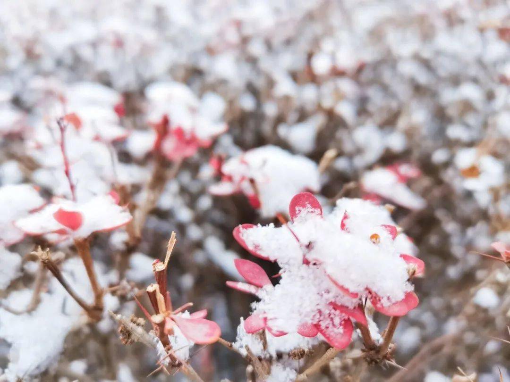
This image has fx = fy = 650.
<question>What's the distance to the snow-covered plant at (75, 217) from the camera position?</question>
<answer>It's about 22.2 centimeters away.</answer>
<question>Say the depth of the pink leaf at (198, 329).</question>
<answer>Looks like 19.4 centimeters.</answer>
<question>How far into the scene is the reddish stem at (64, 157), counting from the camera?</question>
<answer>Somewhere near 24.7 centimeters.</answer>
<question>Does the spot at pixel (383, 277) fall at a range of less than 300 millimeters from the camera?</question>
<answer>yep</answer>
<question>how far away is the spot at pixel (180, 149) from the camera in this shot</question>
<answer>Estimated at 33.5 centimeters.</answer>
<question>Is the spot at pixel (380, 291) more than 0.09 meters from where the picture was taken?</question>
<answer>yep</answer>
